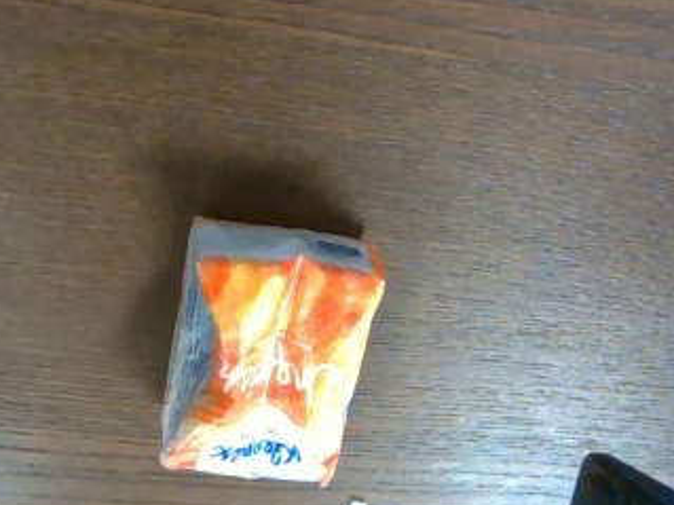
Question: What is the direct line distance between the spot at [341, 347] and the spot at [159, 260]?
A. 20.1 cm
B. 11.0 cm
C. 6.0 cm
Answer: C.

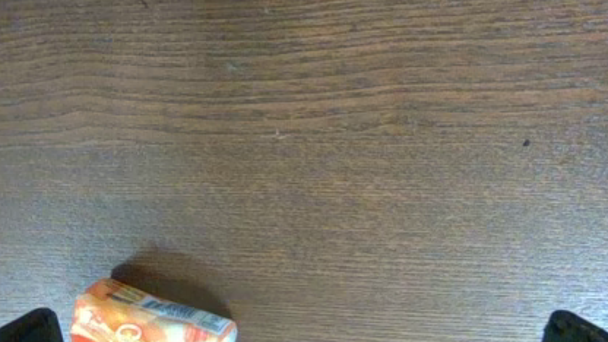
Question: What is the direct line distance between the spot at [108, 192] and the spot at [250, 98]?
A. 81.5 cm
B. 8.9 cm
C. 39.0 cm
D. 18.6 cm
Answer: B.

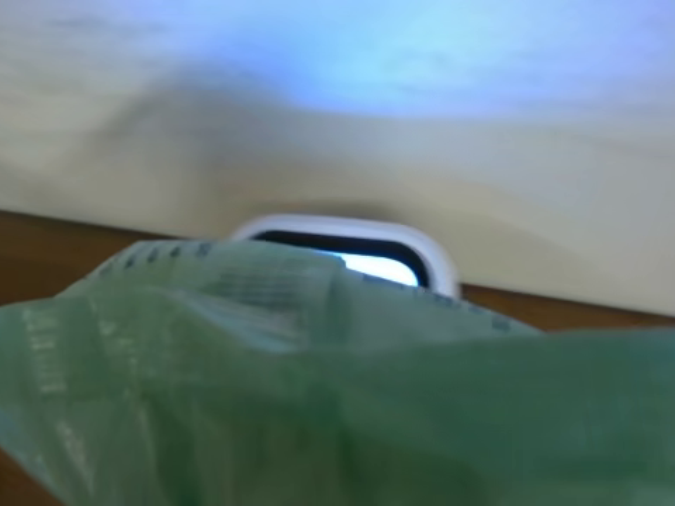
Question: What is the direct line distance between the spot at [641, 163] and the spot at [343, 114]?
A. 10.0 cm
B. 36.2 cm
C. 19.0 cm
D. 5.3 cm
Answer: A.

